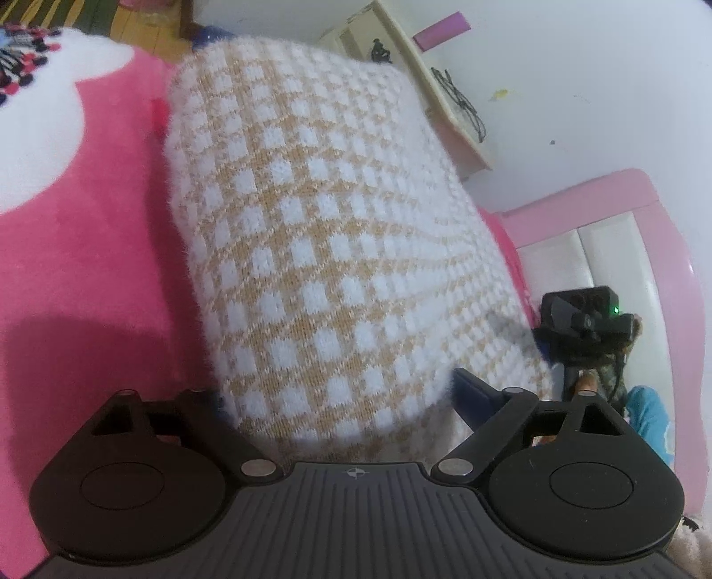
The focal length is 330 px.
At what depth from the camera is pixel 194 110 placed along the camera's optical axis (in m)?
0.108

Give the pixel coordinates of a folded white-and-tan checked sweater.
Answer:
[312,223]

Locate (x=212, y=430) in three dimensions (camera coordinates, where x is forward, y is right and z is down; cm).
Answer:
(7.4, -3.6, 3.4)

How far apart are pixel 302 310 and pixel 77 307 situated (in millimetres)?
101

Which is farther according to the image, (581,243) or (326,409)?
(581,243)

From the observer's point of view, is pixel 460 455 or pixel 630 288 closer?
pixel 460 455

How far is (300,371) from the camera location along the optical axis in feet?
0.329

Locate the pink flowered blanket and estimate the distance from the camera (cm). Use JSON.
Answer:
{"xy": [89, 245], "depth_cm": 11.5}

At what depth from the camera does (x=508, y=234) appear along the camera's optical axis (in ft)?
2.668

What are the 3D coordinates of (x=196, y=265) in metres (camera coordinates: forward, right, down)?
(0.106, -0.055, -0.011)

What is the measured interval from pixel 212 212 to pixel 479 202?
963mm

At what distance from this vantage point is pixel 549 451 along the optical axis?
0.060 metres

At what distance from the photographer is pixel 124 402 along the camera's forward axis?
79mm

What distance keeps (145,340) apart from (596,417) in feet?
0.565

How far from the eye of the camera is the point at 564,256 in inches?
28.17

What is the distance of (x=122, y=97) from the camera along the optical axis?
0.137 meters

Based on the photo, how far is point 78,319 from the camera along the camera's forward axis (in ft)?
0.342

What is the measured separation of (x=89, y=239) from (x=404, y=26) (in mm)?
920

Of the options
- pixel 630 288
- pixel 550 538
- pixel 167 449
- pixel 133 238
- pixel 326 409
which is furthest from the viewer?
pixel 630 288
